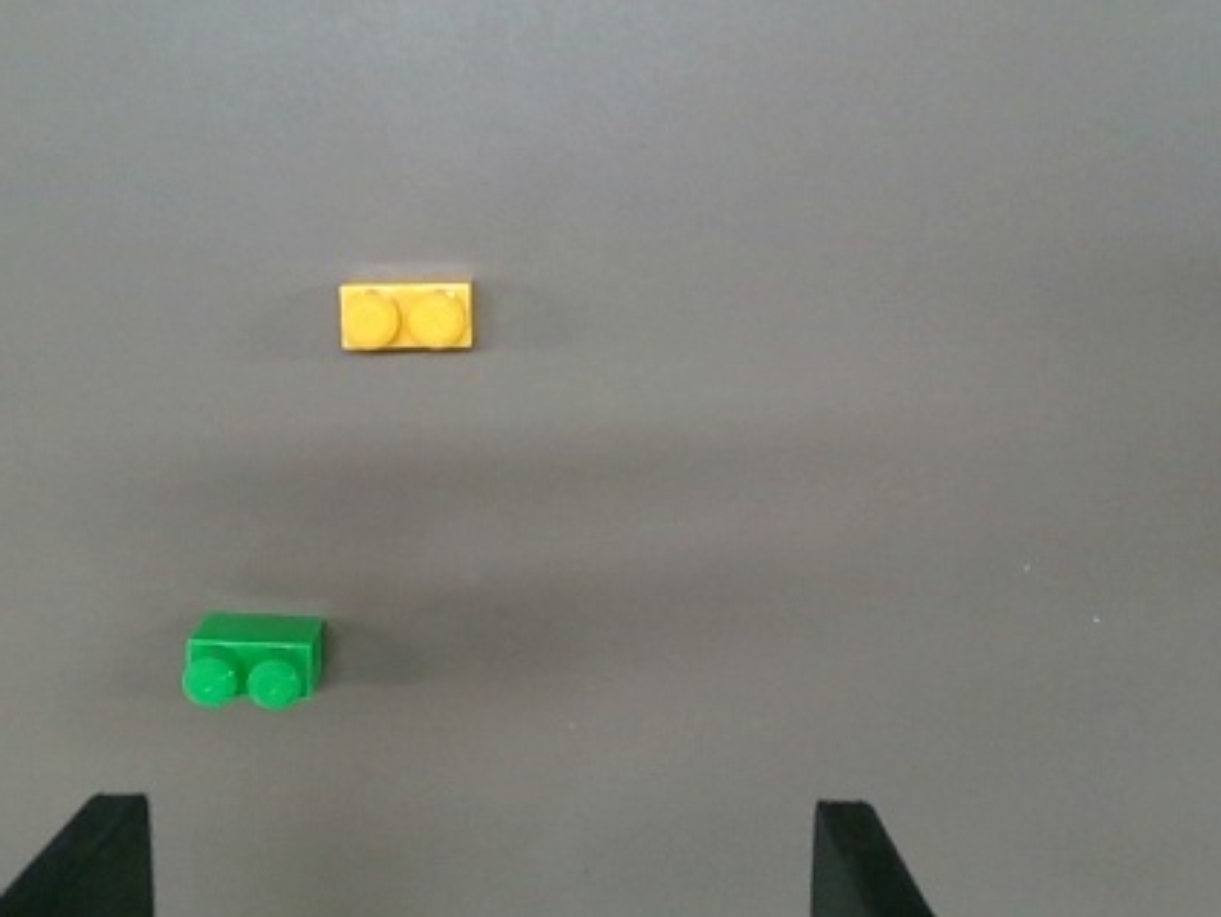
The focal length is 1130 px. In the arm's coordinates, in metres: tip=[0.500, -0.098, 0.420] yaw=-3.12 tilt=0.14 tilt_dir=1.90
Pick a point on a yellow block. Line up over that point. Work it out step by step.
Yellow block: pixel (386, 316)
Where the gripper would land: (503, 339)
Offset right in the picture: about -0.055 m
Offset up in the picture: about 0.020 m
Picture right, in the arm's axes = (cos(yaw), sin(yaw)) = (cos(-3.12), sin(-3.12)) = (-1.000, -0.022)
Picture up, in the arm's axes = (-sin(yaw), cos(yaw)) = (0.022, -1.000)
Move = offset right * picture right + offset up * picture up = -0.055 * (-1.000, -0.022) + 0.020 * (0.022, -1.000) = (0.055, -0.019) m
New position = tip + move = (0.500, -0.098) + (0.055, -0.019) = (0.555, -0.117) m
Distance to move = sqrt(0.055^2 + (-0.019)^2) = 0.058 m
Already lined up (within 0.02 m)? 0.058 >= 0.02, so no
